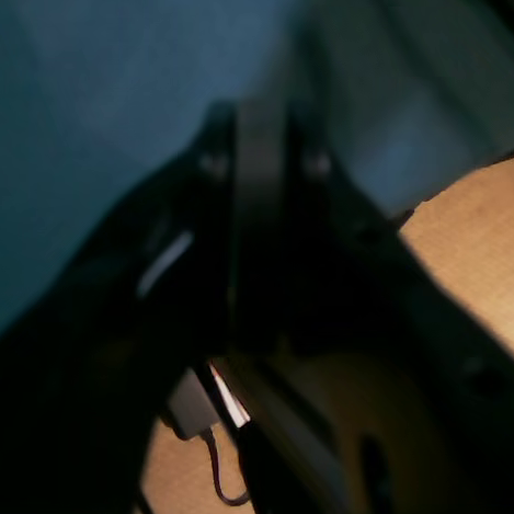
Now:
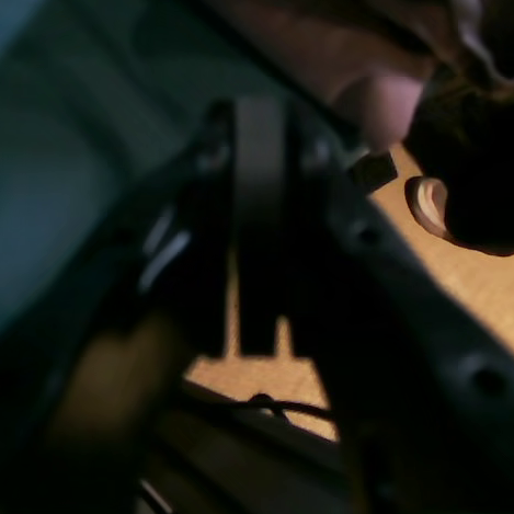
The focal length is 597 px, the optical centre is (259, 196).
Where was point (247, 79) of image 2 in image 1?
[470, 16]
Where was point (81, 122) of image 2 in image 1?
[293, 22]
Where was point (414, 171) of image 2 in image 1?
out of view
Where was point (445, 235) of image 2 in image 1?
out of view
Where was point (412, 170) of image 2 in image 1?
out of view
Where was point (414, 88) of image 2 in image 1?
out of view
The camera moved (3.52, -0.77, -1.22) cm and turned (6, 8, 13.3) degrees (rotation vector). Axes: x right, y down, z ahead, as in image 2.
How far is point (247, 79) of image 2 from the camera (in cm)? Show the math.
Same point in image 1: (470, 16)
Lens distortion: small
With the camera's turn undone = (470, 16) rotated by (-6, -8, -13.3) degrees = (340, 55)
Disparity in x = 340 − 247 = 93 px
Pixels from centre = 340 − 259 = 81 px
Depth = (focal length × move right − pixels from centre × move ahead) ÷ disparity = (597 × 3.52 − 81 × (-1.22)) ÷ 93 = (2101.44 − (-98.82)) ÷ 93 = 2200.26 ÷ 93 = 23.7 cm
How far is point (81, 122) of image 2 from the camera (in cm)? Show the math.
Same point in image 1: (293, 22)
Lens distortion: small
With the camera's turn undone = (293, 22) rotated by (-6, -8, -13.3) degrees = (177, 93)
Disparity in x = 177 − 81 = 96 px
Pixels from centre = 177 − 259 = -82 px
Depth = (focal length × move right − pixels from centre × move ahead) ÷ disparity = (597 × 3.52 − (-82) × (-1.22)) ÷ 96 = (2101.44 − 100.04) ÷ 96 = 2001.4 ÷ 96 = 20.8 cm
